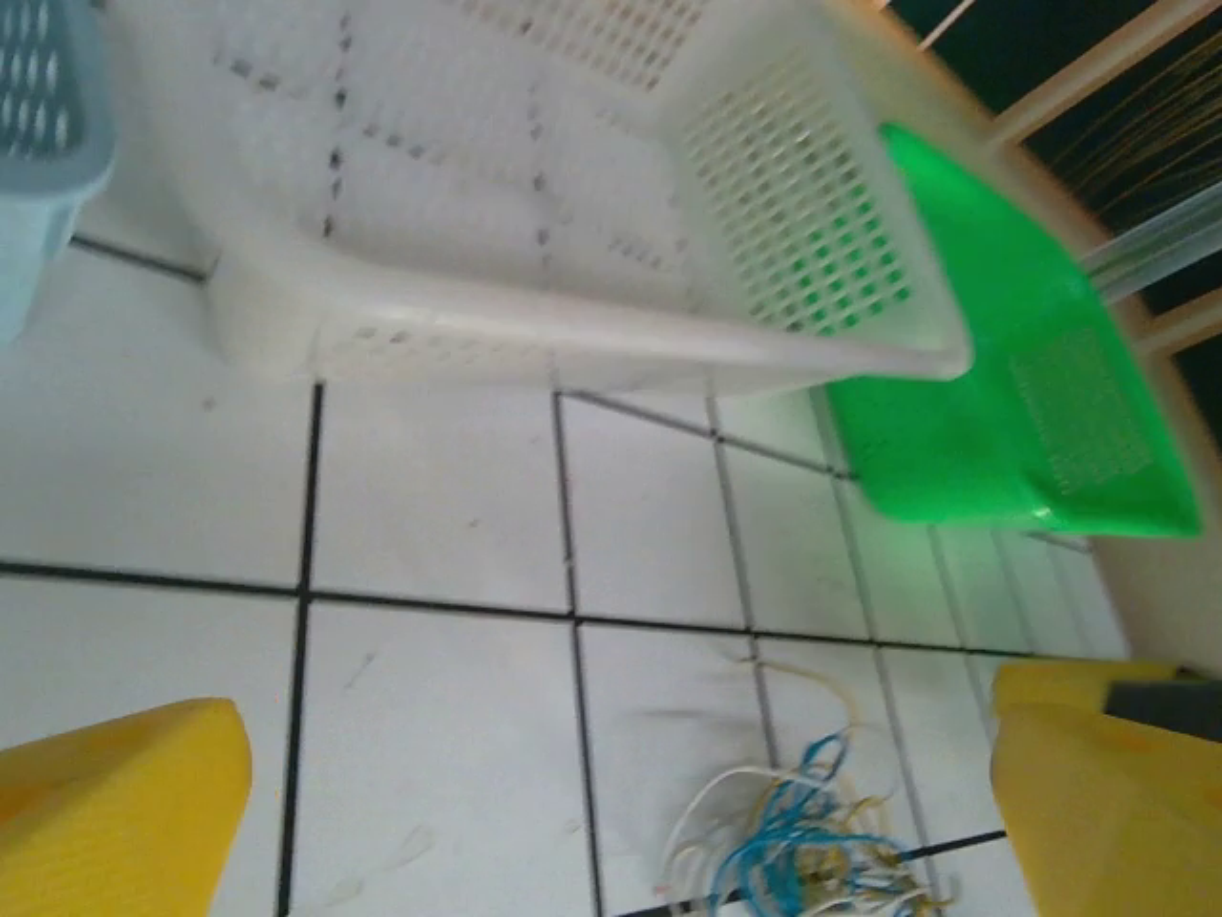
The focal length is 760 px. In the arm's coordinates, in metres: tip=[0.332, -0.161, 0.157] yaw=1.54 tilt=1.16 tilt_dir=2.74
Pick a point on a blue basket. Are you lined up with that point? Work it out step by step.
Blue basket: pixel (58, 134)
Spot straight below the gripper: (244, 835)
Offset right in the picture ≈ -0.092 m
Offset up in the picture ≈ 0.119 m
Picture right, in the arm's axes = (cos(yaw), sin(yaw)) = (cos(1.54), sin(1.54)) = (0.031, 1.000)
Picture up, in the arm's axes = (-sin(yaw), cos(yaw)) = (-1.000, 0.031)
Move = offset right × picture right + offset up × picture up = -0.092 × (0.031, 1.000) + 0.119 × (-1.000, 0.031) = (-0.122, -0.088) m
New position = tip + move = (0.332, -0.161) + (-0.122, -0.088) = (0.210, -0.249) m
Distance to move = √((-0.122)² + (-0.088)²) = 0.150 m
Lined up (within 0.02 m)? 0.150 ≥ 0.02, so no
